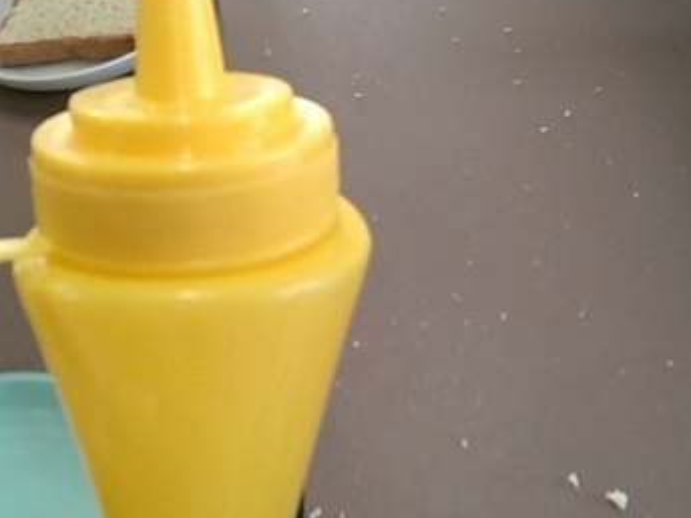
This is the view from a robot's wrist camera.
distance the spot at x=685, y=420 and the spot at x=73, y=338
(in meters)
0.316 m or so.

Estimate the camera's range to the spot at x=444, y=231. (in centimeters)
It's 40.9 cm away.

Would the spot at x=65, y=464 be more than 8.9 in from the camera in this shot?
Yes

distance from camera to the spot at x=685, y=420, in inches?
The depth is 13.4 in.

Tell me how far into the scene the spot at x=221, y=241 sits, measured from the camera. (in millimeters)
85 mm from the camera.

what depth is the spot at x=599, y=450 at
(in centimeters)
That's 33.7 cm.

